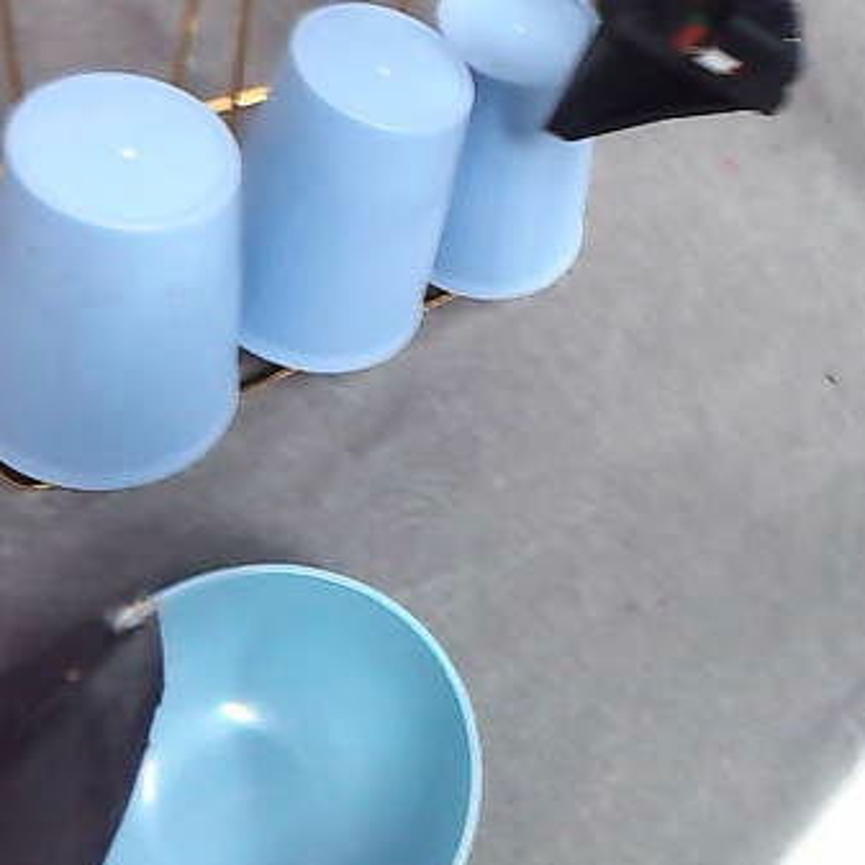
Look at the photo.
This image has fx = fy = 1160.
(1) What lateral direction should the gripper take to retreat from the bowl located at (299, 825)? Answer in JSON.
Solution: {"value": "right"}
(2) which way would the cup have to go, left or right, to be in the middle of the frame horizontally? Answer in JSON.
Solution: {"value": "right"}
